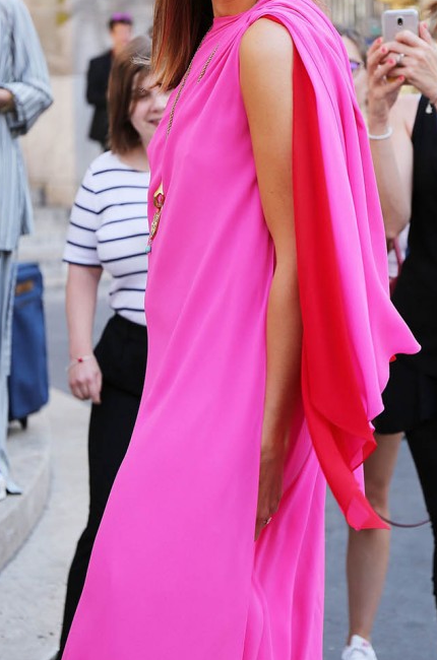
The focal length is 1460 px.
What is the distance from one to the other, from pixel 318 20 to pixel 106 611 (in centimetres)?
105

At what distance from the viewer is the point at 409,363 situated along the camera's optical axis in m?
3.86

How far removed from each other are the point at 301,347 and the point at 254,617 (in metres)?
0.46

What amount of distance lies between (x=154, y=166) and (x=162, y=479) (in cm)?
60

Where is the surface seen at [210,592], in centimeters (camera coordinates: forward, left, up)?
(244, 1, -43)

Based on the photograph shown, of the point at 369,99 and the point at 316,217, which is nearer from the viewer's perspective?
the point at 316,217

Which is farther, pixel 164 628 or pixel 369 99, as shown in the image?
pixel 369 99

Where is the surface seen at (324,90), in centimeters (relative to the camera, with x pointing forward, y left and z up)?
(237, -17, 39)

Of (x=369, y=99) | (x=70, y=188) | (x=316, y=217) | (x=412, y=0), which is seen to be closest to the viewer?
(x=316, y=217)

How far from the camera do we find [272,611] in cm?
257

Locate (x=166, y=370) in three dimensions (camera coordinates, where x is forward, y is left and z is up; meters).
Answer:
(2.50, 0.09, -0.07)

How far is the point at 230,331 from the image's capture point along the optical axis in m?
2.44

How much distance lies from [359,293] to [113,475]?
60.0 inches

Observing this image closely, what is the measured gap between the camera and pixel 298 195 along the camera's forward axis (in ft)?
7.82

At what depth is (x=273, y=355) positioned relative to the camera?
2447 millimetres

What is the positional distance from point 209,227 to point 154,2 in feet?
1.74

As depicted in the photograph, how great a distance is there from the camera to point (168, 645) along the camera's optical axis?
242 centimetres

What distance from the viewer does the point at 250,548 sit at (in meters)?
2.47

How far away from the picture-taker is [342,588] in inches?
207

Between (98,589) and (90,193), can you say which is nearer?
(98,589)

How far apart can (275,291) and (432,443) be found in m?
1.49

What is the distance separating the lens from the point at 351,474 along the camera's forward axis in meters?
2.44

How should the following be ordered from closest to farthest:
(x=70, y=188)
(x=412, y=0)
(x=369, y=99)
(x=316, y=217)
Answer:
(x=316, y=217)
(x=369, y=99)
(x=412, y=0)
(x=70, y=188)
